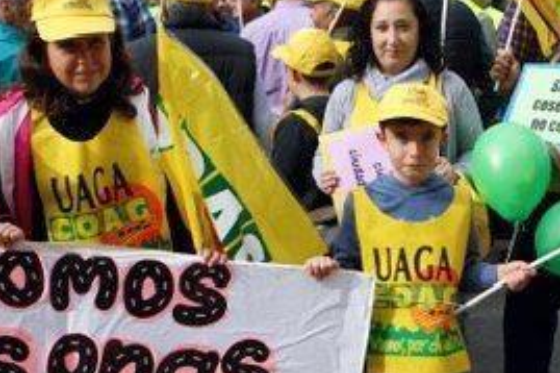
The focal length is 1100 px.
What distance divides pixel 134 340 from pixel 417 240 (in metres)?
0.92

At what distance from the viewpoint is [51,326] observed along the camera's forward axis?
10.8 ft

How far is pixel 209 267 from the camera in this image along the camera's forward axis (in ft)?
10.9

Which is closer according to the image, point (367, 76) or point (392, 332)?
point (392, 332)

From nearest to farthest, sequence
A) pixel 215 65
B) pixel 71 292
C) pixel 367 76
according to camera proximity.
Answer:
pixel 71 292 → pixel 367 76 → pixel 215 65

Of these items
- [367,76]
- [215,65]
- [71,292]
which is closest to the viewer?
[71,292]

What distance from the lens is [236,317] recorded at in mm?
3366

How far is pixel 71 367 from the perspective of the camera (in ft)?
10.8

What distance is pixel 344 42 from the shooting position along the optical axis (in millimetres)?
6503

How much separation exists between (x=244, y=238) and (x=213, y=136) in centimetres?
35

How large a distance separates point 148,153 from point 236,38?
231cm

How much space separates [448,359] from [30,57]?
1591 millimetres

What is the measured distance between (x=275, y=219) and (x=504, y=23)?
11.8 ft

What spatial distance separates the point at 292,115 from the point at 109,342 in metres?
1.57

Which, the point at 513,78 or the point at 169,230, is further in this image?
the point at 513,78

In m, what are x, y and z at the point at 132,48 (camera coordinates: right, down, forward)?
(-0.66, -0.61, 5.00)

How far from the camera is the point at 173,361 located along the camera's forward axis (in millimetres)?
3341

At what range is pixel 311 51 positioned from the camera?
4.80m

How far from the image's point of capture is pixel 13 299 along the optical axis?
10.7ft

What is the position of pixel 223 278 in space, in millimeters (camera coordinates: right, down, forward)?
(-171, 280, 3353)

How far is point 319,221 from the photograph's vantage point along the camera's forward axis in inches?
181

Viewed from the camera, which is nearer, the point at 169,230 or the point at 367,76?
the point at 169,230

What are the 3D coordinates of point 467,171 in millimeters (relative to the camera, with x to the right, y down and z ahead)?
(684, -53, 4006)
